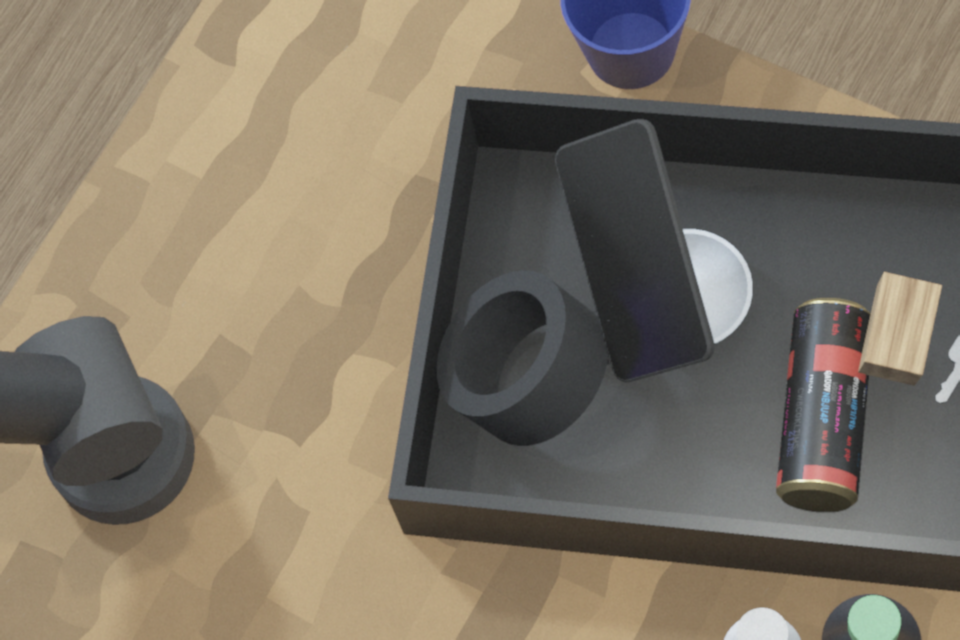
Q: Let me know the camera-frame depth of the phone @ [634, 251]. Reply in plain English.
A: I'd estimate 5.2 feet.
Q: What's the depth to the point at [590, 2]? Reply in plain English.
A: Roughly 5.7 feet from the viewpoint.
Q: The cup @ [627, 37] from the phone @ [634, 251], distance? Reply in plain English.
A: About 0.8 feet, straight-line.
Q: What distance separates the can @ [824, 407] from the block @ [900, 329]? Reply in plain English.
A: Close to 0.2 feet.
